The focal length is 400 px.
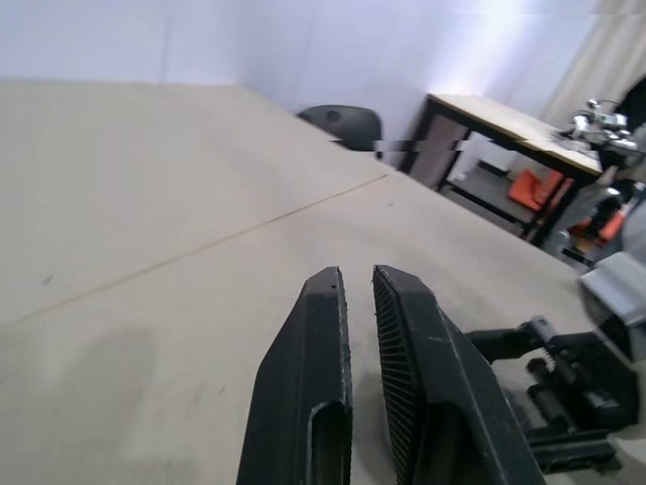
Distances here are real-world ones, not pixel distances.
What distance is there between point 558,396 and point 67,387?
11.27 inches

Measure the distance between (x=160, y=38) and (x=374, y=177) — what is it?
415 mm

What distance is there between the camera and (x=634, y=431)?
0.22 m

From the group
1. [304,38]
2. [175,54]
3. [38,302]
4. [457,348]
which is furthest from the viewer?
[304,38]

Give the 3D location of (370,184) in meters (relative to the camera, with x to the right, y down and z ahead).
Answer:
(0.074, -0.096, 0.602)

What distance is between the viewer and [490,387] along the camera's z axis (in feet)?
0.21

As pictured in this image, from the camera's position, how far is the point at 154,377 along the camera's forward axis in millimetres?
236

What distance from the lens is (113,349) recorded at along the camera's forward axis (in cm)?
24.3

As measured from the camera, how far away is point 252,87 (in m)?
0.82

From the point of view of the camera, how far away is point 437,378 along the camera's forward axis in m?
0.06

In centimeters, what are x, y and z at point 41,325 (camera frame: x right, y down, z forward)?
(-17.1, 4.8, 24.0)

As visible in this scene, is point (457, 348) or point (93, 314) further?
point (93, 314)

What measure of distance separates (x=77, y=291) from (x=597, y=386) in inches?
13.03

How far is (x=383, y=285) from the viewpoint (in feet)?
0.28

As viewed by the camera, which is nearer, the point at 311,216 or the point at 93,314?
the point at 93,314

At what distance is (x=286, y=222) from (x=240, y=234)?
6.1 cm

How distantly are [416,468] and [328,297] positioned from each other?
34 millimetres

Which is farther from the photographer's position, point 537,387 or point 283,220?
point 283,220

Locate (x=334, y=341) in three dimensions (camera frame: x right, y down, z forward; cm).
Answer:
(0.2, 1.6, 6.9)

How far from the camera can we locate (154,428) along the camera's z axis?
0.21 m

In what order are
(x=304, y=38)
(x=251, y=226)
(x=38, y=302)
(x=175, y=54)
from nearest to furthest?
(x=38, y=302)
(x=251, y=226)
(x=175, y=54)
(x=304, y=38)

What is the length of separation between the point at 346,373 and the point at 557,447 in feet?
0.69

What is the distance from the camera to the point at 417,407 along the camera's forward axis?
0.197 feet
